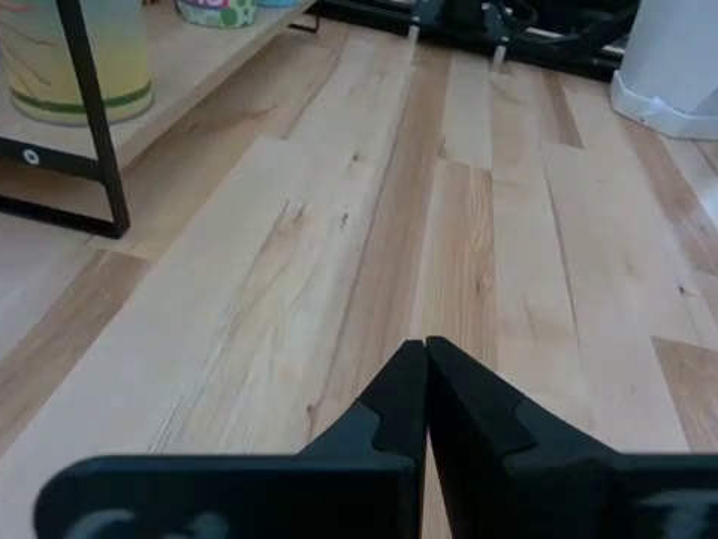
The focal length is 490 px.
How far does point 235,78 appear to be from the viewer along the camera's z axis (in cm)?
42.6

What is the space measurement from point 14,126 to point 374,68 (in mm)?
343

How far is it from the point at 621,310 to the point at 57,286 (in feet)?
0.960

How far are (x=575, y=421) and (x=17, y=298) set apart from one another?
0.253m

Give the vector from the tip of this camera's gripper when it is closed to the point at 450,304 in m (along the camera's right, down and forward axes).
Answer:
(0.034, -0.001, 0.146)

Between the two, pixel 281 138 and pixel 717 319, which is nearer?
pixel 717 319

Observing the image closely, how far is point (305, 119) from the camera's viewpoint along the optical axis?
0.391 m

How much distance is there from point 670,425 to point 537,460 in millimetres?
208

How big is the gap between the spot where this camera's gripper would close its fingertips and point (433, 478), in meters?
0.096

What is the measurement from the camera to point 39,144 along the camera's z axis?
9.05 inches

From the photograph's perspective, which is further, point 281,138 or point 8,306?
point 281,138

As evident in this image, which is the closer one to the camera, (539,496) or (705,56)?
(539,496)

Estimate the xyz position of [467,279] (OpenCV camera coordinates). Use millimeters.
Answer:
(62, 6, 273)

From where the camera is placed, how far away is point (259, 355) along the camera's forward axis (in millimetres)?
215

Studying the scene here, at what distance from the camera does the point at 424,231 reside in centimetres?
30.0

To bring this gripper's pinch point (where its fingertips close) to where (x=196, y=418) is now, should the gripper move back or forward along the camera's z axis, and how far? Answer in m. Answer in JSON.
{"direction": "forward", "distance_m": 0.079}

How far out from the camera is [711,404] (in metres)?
0.228

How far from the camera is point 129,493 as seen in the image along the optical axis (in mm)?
36

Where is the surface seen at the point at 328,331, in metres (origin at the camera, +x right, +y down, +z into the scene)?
(-0.014, 0.029, 0.230)

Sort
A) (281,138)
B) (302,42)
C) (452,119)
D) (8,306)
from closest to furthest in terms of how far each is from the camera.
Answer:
(8,306), (281,138), (452,119), (302,42)

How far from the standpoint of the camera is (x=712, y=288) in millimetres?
299

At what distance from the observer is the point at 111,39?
0.232 meters

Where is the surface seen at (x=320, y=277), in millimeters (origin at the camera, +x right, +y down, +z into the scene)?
(-20, 4, 256)

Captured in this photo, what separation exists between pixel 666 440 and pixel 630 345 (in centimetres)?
5.6

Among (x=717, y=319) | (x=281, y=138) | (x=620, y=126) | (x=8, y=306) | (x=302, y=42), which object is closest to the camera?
(x=8, y=306)

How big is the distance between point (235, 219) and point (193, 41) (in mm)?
160

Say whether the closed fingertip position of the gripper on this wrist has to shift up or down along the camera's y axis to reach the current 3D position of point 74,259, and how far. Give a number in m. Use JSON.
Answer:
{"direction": "up", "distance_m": 0.025}
